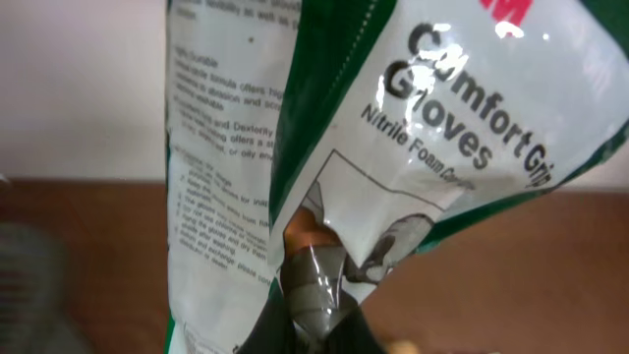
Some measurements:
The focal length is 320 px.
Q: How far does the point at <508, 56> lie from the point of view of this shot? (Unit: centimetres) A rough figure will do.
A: 7 centimetres
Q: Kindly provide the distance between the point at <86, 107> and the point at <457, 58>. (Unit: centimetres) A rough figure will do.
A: 63 centimetres
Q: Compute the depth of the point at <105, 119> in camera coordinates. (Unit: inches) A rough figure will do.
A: 22 inches
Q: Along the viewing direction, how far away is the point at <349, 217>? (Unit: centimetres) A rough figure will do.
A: 8 centimetres
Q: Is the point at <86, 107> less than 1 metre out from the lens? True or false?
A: true
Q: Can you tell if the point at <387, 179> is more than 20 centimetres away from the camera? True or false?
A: false
